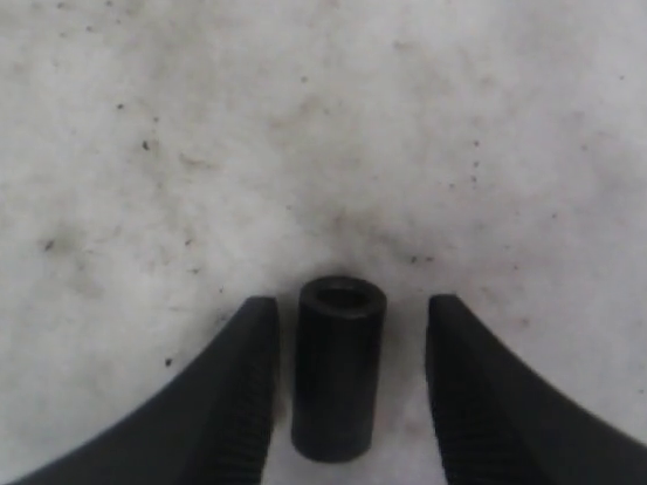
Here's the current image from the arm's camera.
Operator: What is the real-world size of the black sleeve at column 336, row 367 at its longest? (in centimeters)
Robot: Roughly 3.8 centimeters at its longest.
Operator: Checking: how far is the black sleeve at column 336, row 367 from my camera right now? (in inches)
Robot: Somewhere near 4.5 inches.
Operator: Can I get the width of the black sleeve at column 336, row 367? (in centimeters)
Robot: 1.7 centimeters wide.
